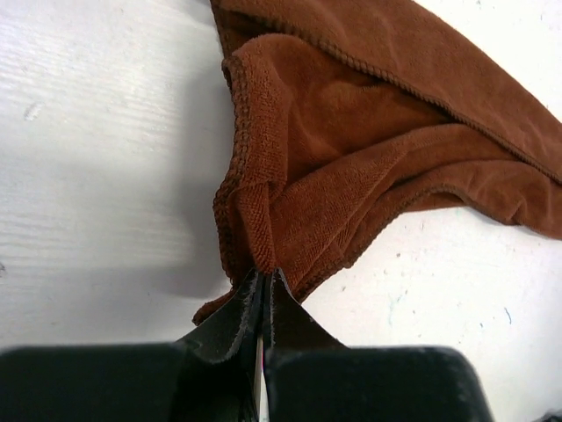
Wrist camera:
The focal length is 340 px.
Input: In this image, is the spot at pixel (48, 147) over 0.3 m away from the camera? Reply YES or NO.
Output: NO
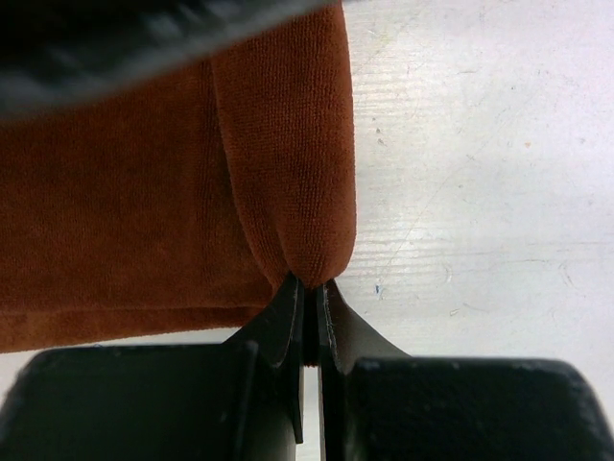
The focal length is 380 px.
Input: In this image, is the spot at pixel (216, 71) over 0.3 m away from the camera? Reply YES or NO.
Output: NO
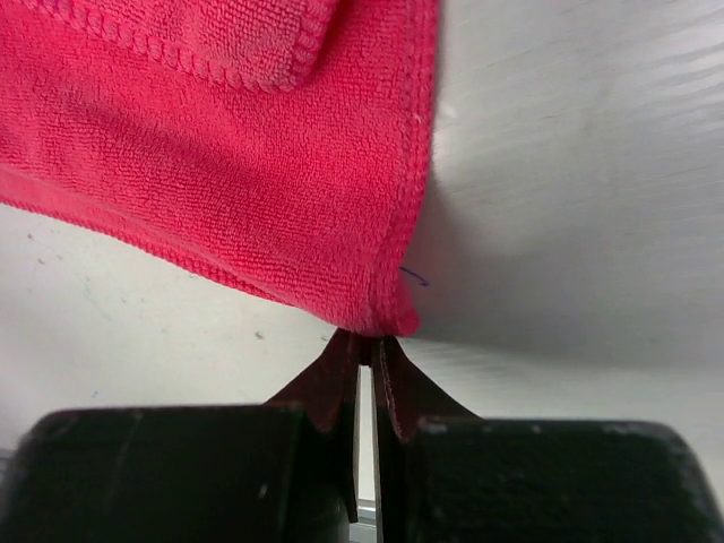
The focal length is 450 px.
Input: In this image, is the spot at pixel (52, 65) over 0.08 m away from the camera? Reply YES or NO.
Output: YES
